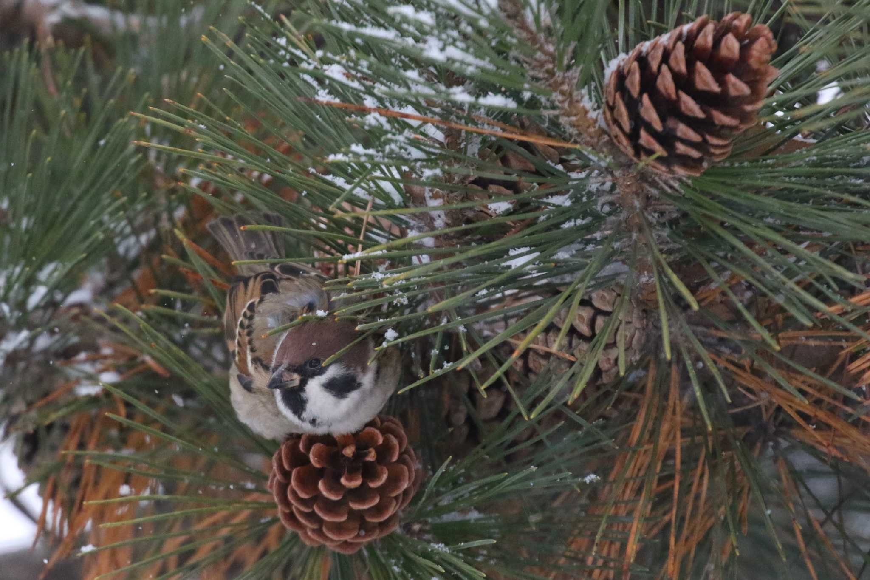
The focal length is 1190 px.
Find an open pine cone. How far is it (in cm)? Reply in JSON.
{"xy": [689, 92], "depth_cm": 34.8}
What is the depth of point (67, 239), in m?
0.498
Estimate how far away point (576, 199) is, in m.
0.393
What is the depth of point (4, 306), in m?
0.511
